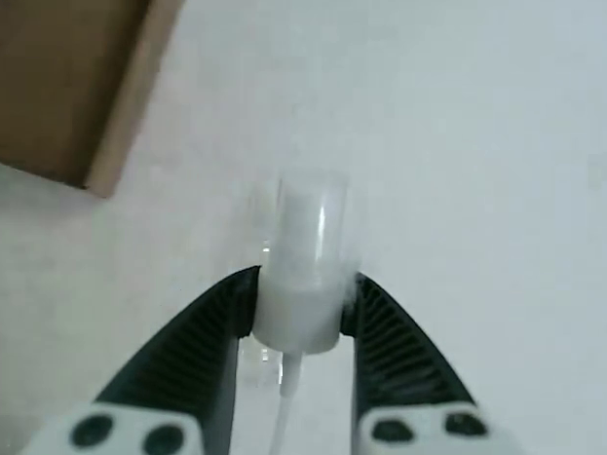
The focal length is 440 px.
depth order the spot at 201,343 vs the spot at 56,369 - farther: The spot at 56,369
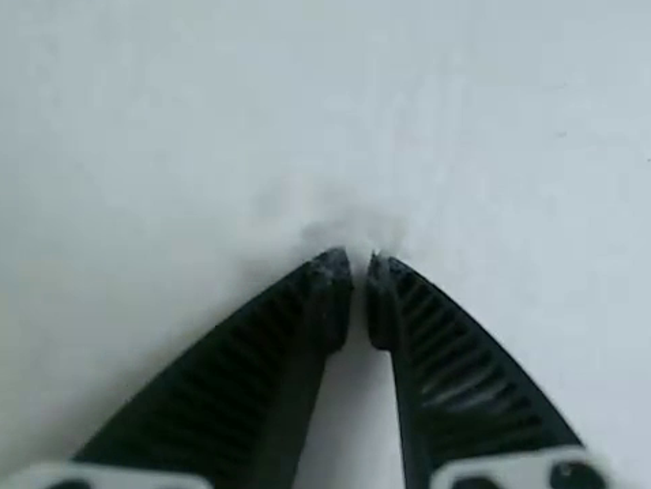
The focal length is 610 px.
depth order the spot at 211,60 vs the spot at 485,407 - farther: The spot at 211,60
